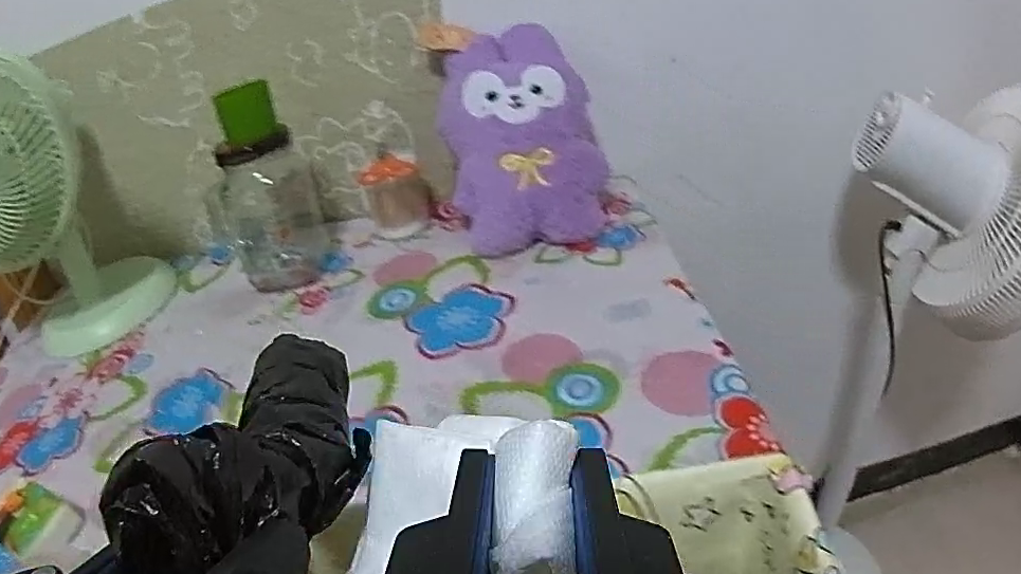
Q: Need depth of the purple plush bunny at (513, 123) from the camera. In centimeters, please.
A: 54.5 cm
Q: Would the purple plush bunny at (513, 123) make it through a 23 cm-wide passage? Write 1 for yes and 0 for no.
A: 1
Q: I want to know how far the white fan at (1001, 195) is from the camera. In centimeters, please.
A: 51.9 cm
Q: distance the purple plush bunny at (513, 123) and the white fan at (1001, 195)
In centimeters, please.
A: 48.7 cm
